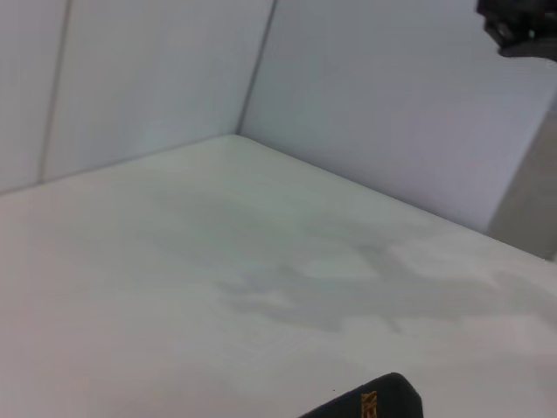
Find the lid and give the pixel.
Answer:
(384, 404)

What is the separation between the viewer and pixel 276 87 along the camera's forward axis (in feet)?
2.45

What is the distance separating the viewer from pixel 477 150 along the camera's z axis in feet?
2.27

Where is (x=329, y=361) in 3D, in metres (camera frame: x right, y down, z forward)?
(0.034, 0.101, 0.354)

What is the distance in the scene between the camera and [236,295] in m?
0.39

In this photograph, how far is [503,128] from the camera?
675 millimetres

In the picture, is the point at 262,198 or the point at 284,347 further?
the point at 262,198

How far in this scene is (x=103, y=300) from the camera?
0.34 metres

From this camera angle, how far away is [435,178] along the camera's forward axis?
2.360ft

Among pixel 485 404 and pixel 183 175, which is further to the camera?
pixel 183 175

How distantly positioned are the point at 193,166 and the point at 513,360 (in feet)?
1.23

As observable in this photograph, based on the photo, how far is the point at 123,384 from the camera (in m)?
0.28

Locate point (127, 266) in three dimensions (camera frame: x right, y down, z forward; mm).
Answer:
(-109, 41, 384)

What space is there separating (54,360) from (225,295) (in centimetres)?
13.4

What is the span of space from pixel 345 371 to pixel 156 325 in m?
0.13

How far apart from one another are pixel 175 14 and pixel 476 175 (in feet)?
1.41

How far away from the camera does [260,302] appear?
0.39 m

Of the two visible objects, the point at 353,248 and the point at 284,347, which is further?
the point at 353,248
